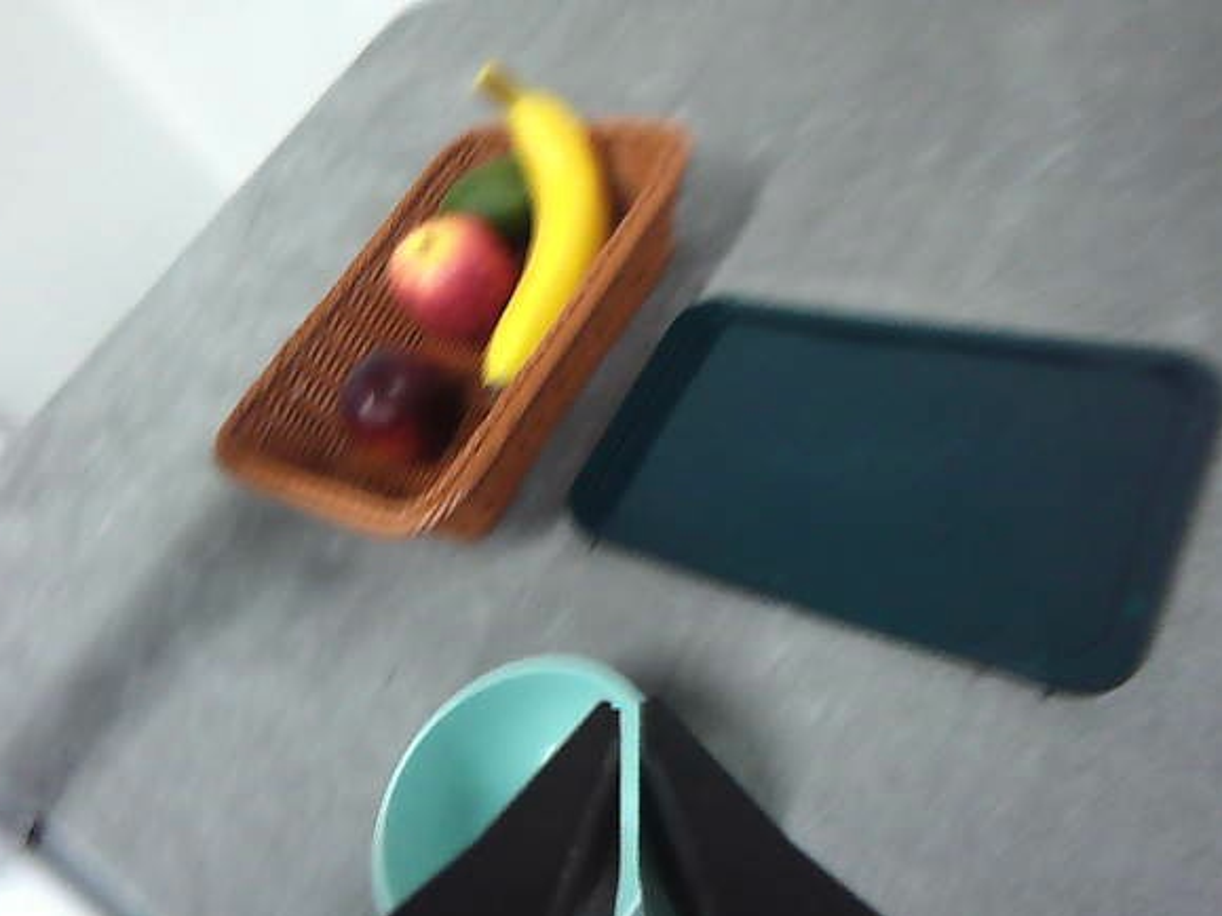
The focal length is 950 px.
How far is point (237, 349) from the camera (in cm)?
71.6
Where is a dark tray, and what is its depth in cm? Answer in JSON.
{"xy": [917, 484], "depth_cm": 42.0}
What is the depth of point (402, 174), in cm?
77.0
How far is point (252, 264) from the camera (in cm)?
78.0
